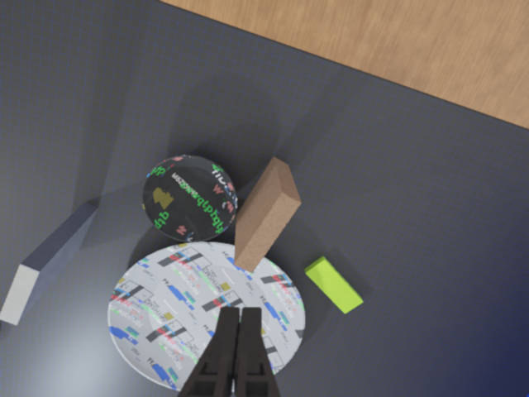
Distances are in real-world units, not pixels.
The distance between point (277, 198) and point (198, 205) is 155 millimetres.
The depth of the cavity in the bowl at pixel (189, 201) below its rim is 33 millimetres.
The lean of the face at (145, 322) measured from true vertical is 69 degrees.
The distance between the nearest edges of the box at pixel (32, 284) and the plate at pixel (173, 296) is 66 millimetres.
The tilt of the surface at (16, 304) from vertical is 90 degrees.
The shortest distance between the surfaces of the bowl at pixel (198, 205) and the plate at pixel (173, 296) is 7 millimetres.
